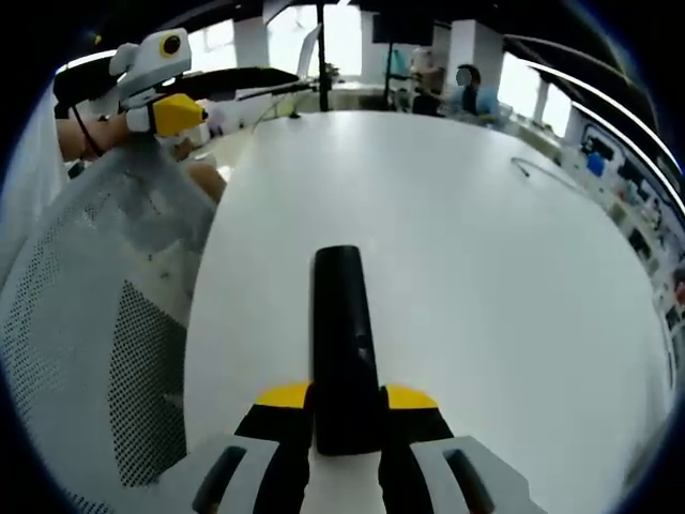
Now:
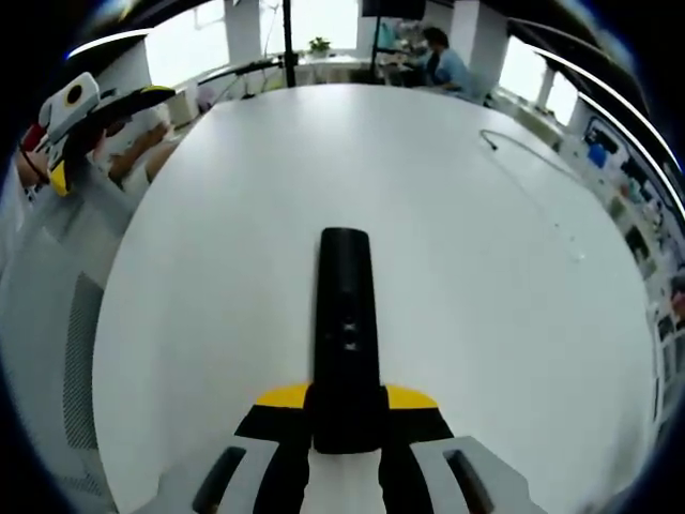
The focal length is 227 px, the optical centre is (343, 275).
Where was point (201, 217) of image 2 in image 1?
[328, 222]
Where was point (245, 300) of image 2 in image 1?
[422, 296]
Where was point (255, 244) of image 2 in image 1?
[407, 249]
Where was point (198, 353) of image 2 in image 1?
[388, 352]
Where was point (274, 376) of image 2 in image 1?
[468, 354]
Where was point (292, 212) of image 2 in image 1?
[424, 224]
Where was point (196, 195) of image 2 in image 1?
[305, 200]
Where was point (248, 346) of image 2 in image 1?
[440, 334]
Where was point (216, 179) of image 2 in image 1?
[322, 188]
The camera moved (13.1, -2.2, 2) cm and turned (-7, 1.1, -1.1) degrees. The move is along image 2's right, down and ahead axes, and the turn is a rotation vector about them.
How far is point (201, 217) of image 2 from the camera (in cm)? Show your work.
In image 1: (328, 222)
Lens distortion: too large to triangulate
Depth by eye ≈ 20.1 cm
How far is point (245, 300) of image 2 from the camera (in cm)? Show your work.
In image 1: (422, 296)
Lens distortion: too large to triangulate
Depth by eye ≈ 15.6 cm
